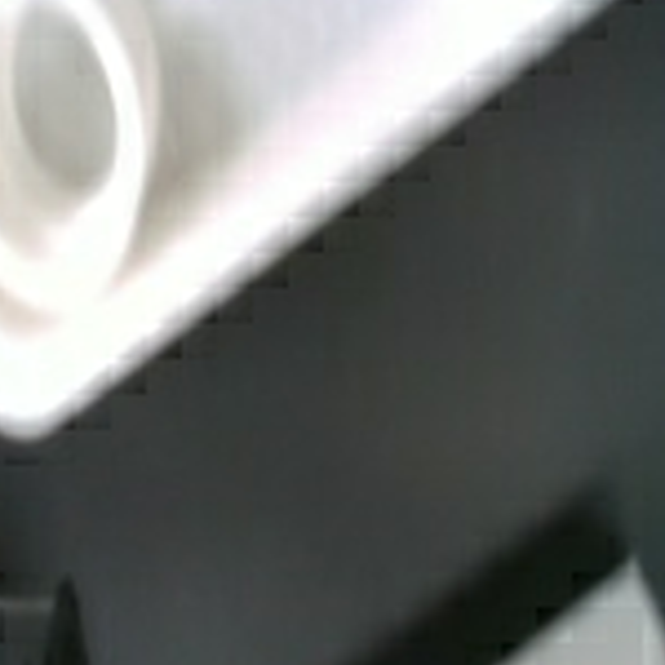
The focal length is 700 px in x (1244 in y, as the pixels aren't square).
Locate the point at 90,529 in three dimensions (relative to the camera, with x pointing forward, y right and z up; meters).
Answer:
(0.164, -0.056, -0.026)

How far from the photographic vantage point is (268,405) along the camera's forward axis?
0.161 metres

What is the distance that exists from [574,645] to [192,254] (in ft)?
0.369

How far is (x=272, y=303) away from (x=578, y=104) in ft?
0.236

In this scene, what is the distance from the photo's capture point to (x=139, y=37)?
130mm

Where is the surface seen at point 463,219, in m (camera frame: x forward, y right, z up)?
(0.156, 0.029, 0.014)

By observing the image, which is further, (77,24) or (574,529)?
(574,529)

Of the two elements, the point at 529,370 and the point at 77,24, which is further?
the point at 529,370

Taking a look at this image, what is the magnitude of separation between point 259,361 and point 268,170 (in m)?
0.027

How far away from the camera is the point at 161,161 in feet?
0.474

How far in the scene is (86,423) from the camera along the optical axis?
0.157 m

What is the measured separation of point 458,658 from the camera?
18.3 centimetres

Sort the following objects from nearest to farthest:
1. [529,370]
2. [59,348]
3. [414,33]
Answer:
[59,348], [414,33], [529,370]

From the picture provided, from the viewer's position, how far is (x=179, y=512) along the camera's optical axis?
0.541ft

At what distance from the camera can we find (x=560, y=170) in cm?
15.6

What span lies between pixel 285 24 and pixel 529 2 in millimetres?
49

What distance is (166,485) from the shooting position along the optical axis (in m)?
0.163

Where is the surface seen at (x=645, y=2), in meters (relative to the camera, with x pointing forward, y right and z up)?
(0.150, 0.067, 0.040)

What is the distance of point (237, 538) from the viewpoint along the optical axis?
16.8 cm

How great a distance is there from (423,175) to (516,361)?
0.117 feet

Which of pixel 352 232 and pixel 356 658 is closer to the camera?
pixel 352 232

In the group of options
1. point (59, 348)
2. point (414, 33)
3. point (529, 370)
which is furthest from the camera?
point (529, 370)

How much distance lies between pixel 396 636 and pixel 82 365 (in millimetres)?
91
